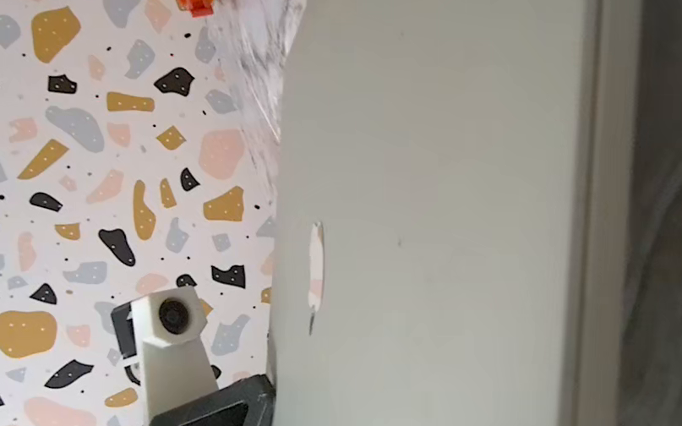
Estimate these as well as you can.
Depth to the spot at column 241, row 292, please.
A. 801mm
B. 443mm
A
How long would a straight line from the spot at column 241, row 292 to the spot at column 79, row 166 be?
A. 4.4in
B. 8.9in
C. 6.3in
B
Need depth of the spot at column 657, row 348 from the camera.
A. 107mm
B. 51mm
A
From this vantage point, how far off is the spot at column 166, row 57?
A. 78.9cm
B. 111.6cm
A
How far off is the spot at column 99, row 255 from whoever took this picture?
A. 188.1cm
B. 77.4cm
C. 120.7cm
B
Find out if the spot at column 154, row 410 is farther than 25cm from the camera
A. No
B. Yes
B
